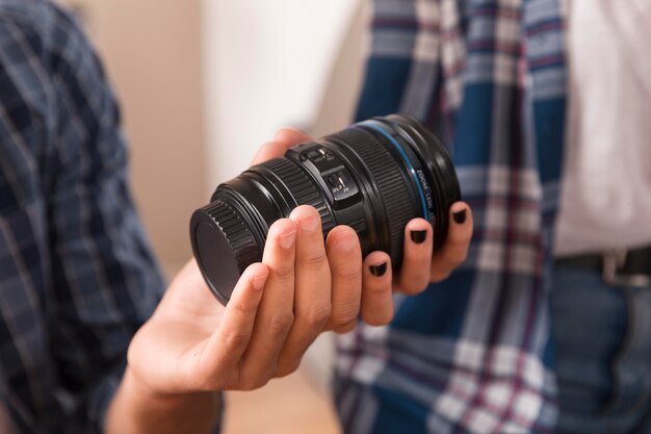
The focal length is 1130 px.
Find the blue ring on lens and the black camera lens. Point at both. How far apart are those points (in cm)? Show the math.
Blue ring on lens: at (404, 157), depth: about 54.9 cm
Black camera lens: at (338, 192), depth: about 52.7 cm
Difference in the image plane: about 3.6 cm
Depth difference = 54.9 - 52.7 = 2.2 cm
Distance = sqrt(difference in the image plane^2 + depth difference^2) = sqrt(3.6^2 + 2.2^2) = 4.2 cm
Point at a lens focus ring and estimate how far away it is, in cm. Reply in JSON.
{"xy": [385, 184], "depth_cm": 53.9}
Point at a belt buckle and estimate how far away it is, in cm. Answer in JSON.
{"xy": [616, 267], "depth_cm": 71.0}
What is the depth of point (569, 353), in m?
0.702
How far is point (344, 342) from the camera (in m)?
0.761
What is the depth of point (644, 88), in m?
0.679
